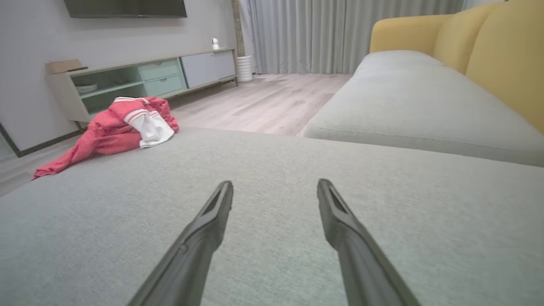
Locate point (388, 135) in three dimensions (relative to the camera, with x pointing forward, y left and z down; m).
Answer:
(0.495, -0.277, -0.082)

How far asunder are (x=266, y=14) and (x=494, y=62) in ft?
11.437

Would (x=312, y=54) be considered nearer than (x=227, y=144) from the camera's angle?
No

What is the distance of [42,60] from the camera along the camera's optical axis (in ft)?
4.825

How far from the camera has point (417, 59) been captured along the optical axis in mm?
1361

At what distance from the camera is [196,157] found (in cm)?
36.4

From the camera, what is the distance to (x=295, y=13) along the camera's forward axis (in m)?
3.187

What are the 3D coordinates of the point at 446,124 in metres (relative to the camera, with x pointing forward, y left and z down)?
(0.467, -0.398, -0.104)

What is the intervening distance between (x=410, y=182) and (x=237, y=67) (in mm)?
3295

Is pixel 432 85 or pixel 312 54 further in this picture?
pixel 312 54

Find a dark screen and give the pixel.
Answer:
(125, 7)

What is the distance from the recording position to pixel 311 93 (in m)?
2.291

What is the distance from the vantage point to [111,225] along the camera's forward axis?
0.244m

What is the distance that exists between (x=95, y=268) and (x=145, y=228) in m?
0.055

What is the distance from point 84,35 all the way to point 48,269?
232.3 cm

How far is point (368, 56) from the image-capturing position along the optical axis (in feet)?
6.524

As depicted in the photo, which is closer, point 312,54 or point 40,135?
point 40,135

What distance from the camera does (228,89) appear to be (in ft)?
9.608
